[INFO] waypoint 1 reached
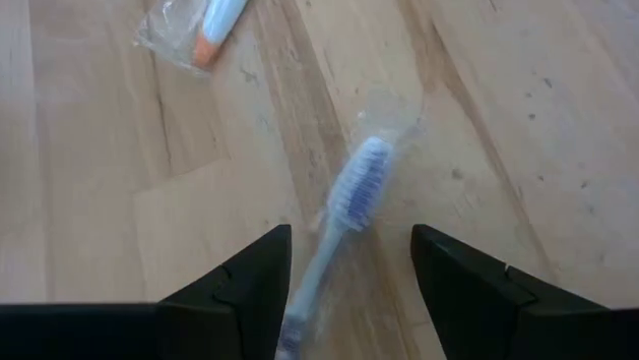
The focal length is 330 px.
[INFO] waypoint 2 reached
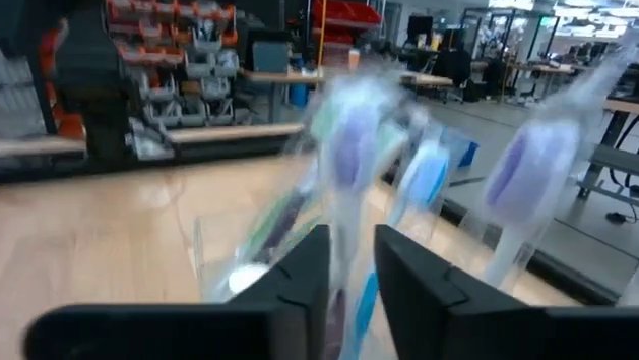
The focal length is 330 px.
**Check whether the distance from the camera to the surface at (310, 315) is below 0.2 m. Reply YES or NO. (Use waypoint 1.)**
YES

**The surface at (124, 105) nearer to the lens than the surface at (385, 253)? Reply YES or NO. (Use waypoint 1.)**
NO

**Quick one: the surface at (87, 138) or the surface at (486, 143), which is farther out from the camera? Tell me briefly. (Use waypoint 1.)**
The surface at (87, 138), it's more distant.

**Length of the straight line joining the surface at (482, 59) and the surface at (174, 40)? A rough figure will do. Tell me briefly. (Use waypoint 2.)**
About 4.92 m, straight-line.

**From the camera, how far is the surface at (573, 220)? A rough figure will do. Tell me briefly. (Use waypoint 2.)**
Roughly 2.29 m.

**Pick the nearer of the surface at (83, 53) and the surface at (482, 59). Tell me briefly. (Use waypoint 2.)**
The surface at (83, 53), I think.

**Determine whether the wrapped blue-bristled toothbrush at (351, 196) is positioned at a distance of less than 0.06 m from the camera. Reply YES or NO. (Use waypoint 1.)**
NO

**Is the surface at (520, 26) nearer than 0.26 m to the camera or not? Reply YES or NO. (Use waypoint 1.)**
YES

